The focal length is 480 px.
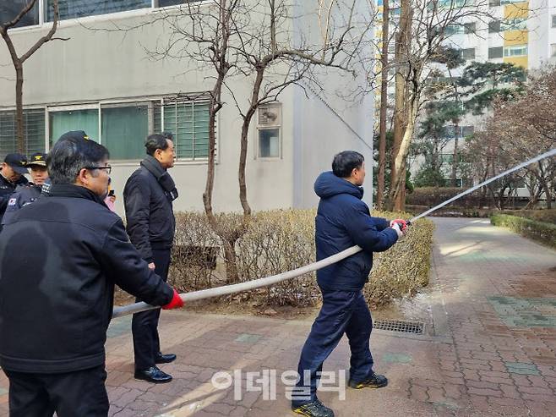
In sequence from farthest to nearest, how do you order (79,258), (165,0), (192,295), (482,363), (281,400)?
(165,0)
(482,363)
(281,400)
(192,295)
(79,258)

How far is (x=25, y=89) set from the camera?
31.2 feet

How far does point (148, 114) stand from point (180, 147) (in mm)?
914

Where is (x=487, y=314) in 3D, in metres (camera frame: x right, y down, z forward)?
(2.71, 1.36, 6.15)

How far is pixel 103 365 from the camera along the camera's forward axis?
2068 millimetres

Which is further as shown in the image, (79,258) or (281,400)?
(281,400)

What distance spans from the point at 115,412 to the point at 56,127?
7.55 meters

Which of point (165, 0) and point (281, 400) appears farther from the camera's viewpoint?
point (165, 0)

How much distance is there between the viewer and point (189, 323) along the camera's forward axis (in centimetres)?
551

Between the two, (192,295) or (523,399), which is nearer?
(192,295)

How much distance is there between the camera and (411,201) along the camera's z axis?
124 feet

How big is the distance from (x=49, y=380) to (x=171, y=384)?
2018 millimetres

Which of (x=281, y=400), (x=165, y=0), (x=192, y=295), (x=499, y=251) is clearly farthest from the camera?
(x=499, y=251)

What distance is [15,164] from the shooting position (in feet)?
15.4

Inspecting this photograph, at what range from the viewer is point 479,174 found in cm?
3478

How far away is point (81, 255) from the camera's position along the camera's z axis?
1.90m

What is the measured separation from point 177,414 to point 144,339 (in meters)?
0.71

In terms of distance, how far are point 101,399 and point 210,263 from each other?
13.7ft

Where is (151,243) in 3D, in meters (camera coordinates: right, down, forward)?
(-1.01, 0.28, 3.83)

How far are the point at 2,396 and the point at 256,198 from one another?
5096 millimetres

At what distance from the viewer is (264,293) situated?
20.1 feet

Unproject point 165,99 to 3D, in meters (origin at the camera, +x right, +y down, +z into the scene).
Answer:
(-2.04, -1.97, 8.63)

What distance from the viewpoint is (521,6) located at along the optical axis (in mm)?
9516
